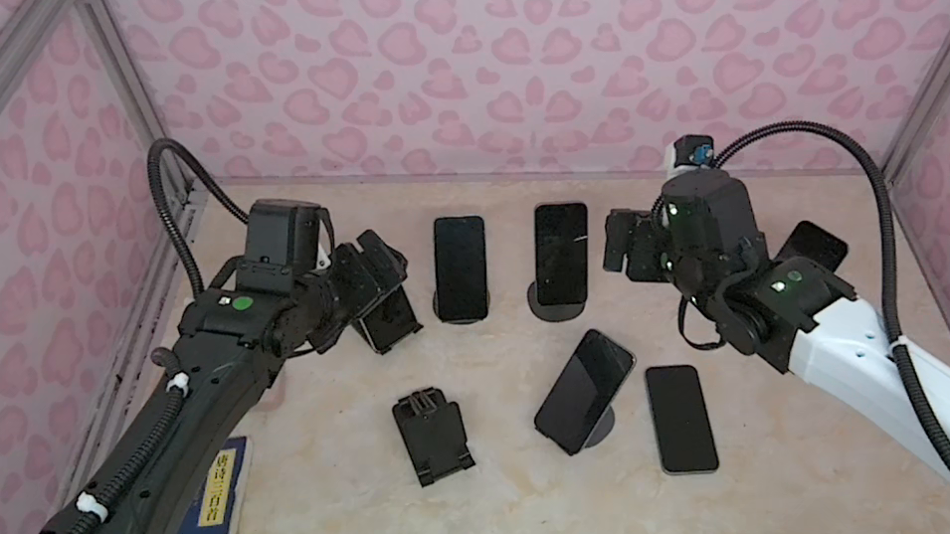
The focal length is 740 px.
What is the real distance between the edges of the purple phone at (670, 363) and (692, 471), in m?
0.143
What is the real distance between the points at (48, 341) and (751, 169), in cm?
107.8
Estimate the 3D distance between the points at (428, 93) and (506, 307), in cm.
34.8
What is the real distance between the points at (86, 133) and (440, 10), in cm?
50.9
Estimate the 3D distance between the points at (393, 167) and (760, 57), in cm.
60.0
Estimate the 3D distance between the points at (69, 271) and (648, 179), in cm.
86.6
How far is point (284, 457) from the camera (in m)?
0.932
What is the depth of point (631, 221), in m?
0.739
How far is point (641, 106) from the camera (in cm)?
116.6
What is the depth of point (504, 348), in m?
1.029
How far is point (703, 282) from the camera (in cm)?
62.8
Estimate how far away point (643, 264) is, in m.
0.734
